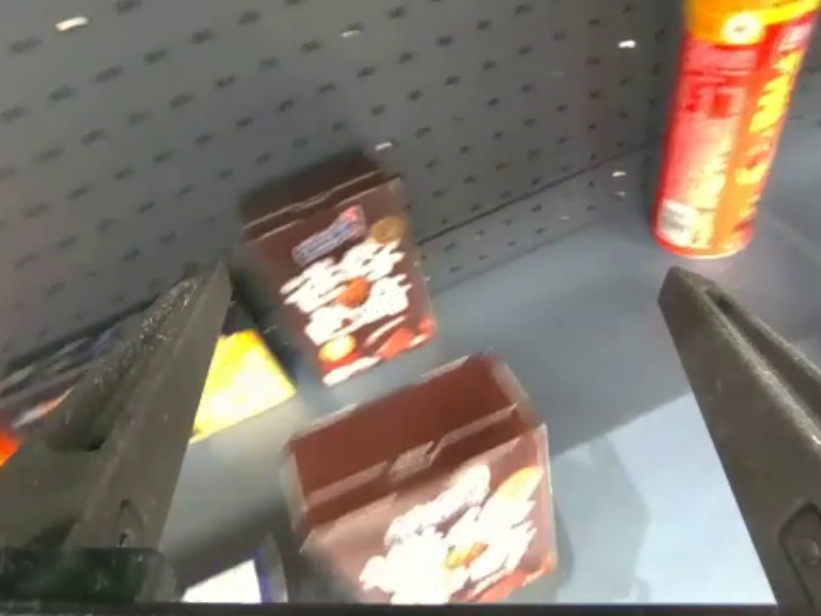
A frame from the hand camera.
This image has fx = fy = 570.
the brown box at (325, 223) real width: 9.0 cm
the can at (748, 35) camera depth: 30.1 cm
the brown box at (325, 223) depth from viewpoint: 31.9 cm
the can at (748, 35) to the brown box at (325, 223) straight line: 24.8 cm
